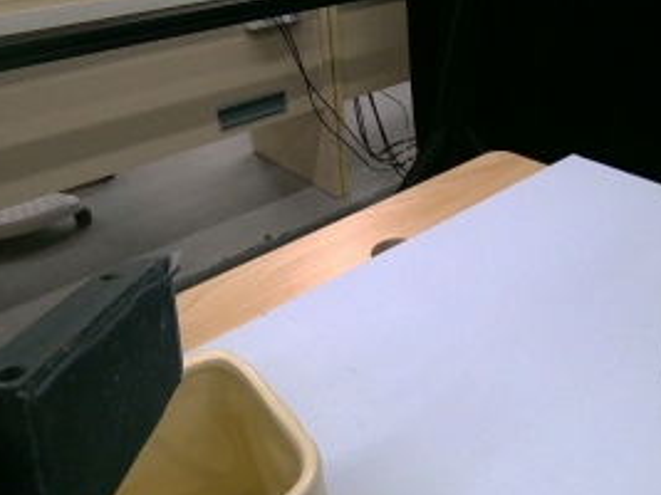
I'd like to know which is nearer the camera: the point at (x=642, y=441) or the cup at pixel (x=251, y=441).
The cup at pixel (x=251, y=441)
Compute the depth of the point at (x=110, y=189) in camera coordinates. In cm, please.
201.1 cm
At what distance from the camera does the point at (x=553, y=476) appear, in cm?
27.3 cm
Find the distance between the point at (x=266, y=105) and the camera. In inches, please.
60.4 in
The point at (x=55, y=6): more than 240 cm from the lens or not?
No
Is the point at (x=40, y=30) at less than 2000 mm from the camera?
Yes
